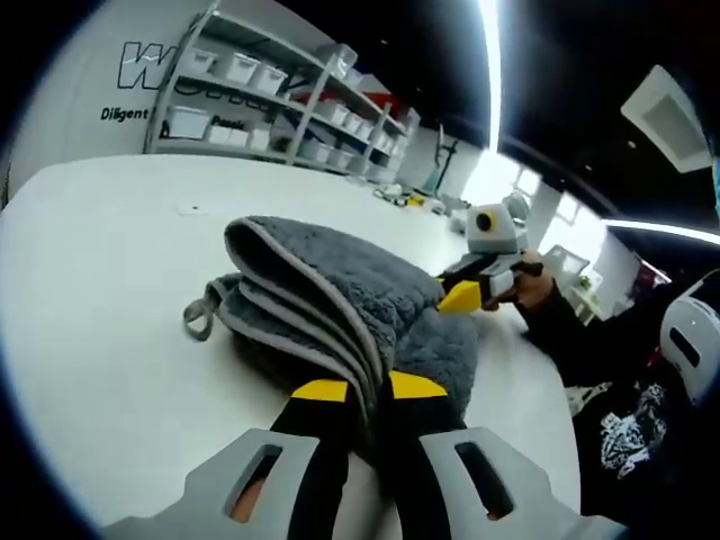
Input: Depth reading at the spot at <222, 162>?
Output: ~2.2 feet.
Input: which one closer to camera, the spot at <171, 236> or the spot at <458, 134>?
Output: The spot at <171, 236>.
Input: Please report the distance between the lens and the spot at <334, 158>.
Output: ~10.5 feet.
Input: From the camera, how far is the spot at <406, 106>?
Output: ~13.9 feet.
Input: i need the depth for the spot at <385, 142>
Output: ~12.5 feet.
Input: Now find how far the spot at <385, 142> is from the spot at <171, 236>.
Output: ~14.0 feet.
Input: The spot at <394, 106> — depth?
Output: ~13.7 feet.
